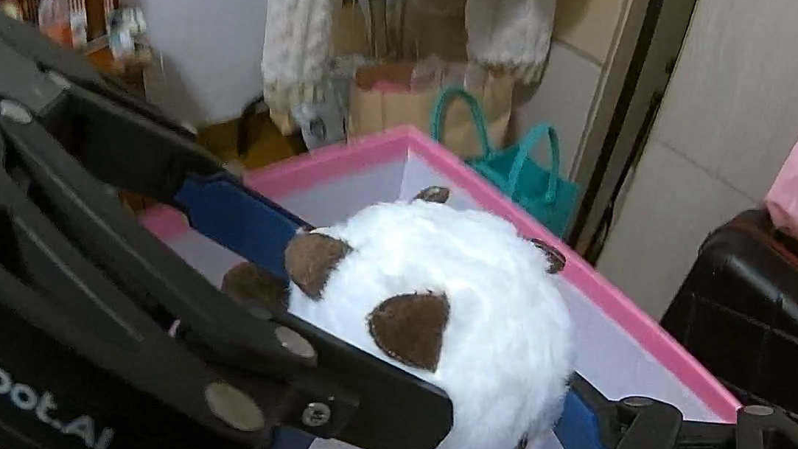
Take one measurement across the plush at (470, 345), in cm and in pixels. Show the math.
Physical size ≈ 6.6 cm
Endpoints: (369, 207), (537, 437)
Size in pixels = √((537 − 369)² + (437 − 207)²) = 285 px
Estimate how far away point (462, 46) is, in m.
1.20
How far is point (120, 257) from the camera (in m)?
0.07
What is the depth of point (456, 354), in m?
0.11
